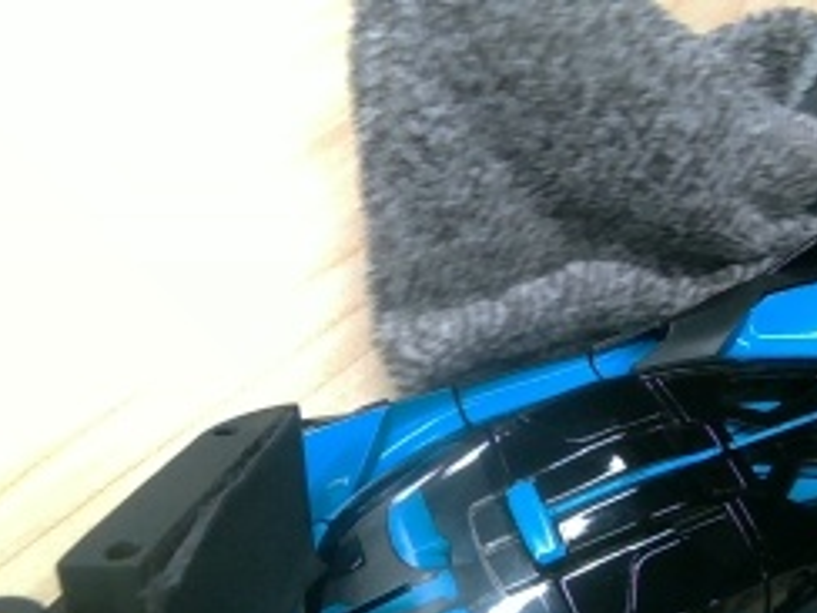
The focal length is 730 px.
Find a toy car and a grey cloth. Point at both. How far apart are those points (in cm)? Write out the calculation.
Toy car: pixel (594, 597), depth ≈ 9.1 cm
Grey cloth: pixel (601, 165), depth ≈ 12.9 cm
Difference in the image plane ≈ 6.7 cm
Depth difference = 12.9 - 9.1 = 3.8 cm
Total distance = √(difference in the image plane² + depth difference²) = √(6.7² + 3.8²) = 7.7 cm
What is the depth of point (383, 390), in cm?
14.6
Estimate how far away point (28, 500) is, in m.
0.128
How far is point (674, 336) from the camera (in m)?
0.122
